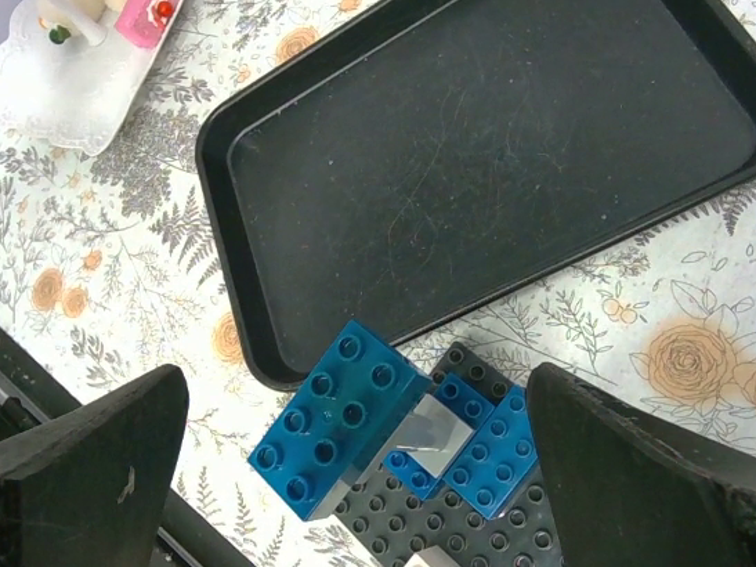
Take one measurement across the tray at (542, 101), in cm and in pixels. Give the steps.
Physical size ≈ 34.2 cm
Opposite edges: (220, 248), (726, 10)
Size in pixels = √((726 − 220)² + (248 − 10)²) = 559 px
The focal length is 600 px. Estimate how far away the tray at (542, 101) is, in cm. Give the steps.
Distance from the camera = focal length × physical size ÷ size in pixels = 600 × 34.2 ÷ 559 = 36.7 cm
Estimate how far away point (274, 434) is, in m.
0.211
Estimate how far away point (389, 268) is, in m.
0.394
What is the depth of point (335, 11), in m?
0.474
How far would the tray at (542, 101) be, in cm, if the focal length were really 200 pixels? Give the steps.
Distance from the camera = focal length × physical size ÷ size in pixels = 200 × 34.2 ÷ 559 = 12.2 cm
